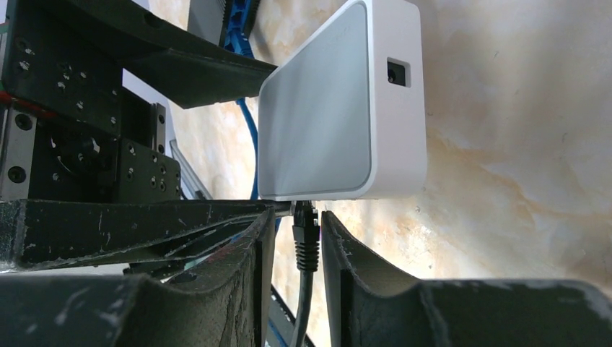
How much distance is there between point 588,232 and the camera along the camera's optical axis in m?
0.097

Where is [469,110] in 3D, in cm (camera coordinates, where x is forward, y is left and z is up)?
(11.8, -6.2, 2.5)

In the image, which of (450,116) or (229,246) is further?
(450,116)

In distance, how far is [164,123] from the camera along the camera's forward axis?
19.9 centimetres

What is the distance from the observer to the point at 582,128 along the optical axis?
9.1 centimetres

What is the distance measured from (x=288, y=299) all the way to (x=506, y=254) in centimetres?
27.2

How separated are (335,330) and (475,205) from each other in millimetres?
75

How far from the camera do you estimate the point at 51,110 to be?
119 mm

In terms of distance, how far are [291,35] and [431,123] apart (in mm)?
117

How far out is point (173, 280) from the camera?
0.234ft

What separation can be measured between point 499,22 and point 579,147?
0.047 m

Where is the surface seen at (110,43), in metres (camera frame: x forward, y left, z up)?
(0.141, 0.090, 0.060)

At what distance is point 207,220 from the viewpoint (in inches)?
5.50

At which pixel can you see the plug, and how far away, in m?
(304, 242), 0.145 m

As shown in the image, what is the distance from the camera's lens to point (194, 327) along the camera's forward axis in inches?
1.98

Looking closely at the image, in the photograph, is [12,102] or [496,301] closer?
[496,301]

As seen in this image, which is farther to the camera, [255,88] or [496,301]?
[255,88]

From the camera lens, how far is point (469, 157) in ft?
0.404
